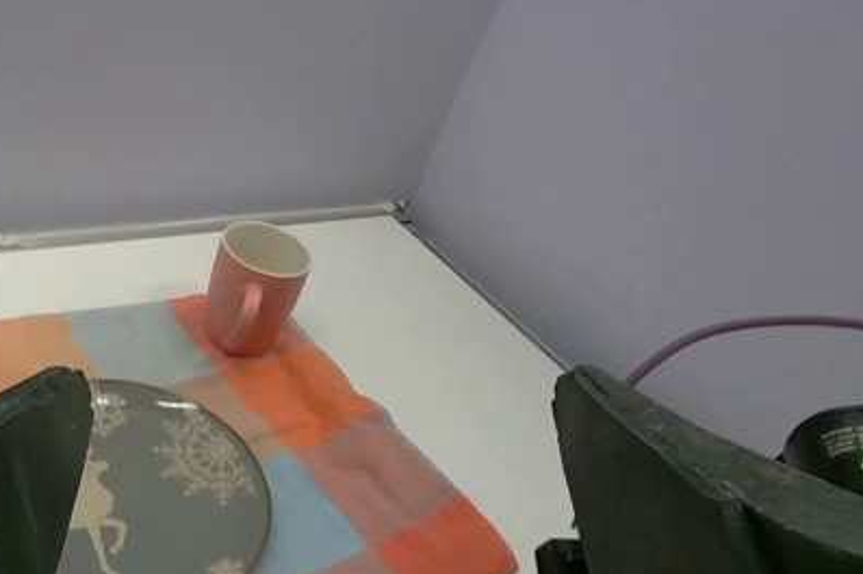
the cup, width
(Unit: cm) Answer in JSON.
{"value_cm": 7.5}
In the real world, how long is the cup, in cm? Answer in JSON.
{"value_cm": 11.9}
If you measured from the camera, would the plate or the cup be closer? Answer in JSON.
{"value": "plate"}
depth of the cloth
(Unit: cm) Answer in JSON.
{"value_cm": 63.9}
